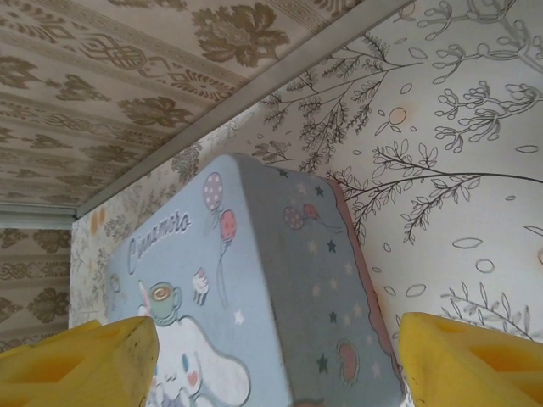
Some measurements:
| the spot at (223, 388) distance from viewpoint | 0.134 m |
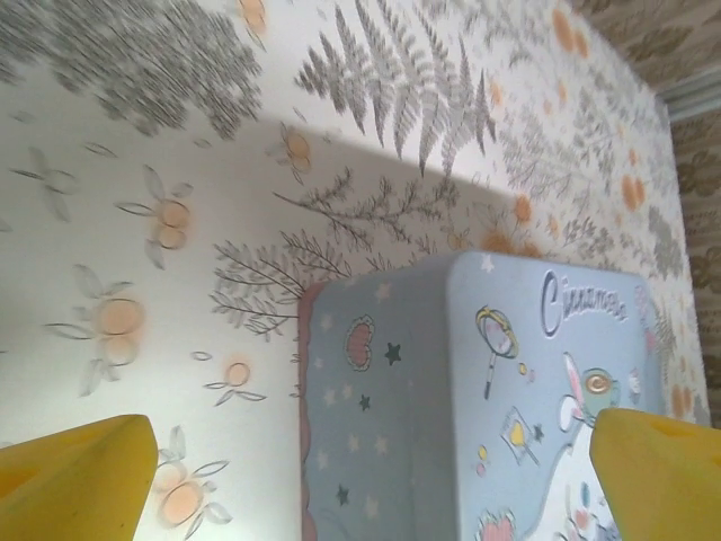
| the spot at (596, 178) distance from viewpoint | 0.404 m |
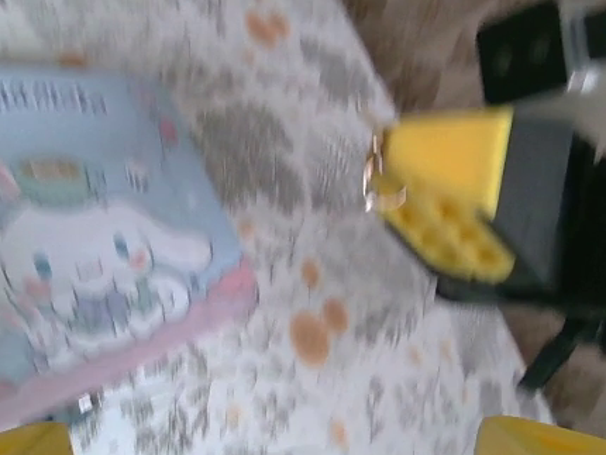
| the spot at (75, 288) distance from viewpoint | 0.192 m |
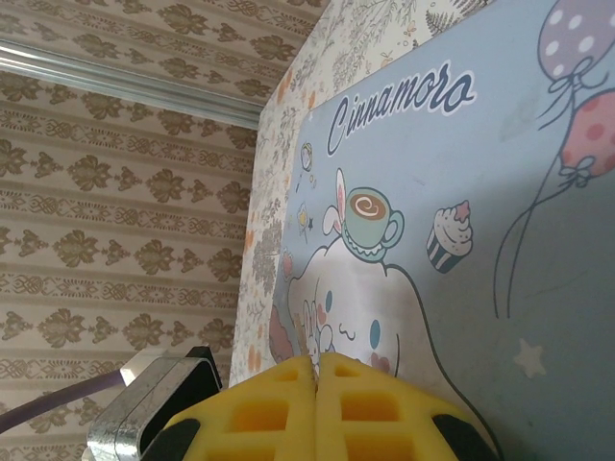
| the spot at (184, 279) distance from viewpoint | 0.736 m |
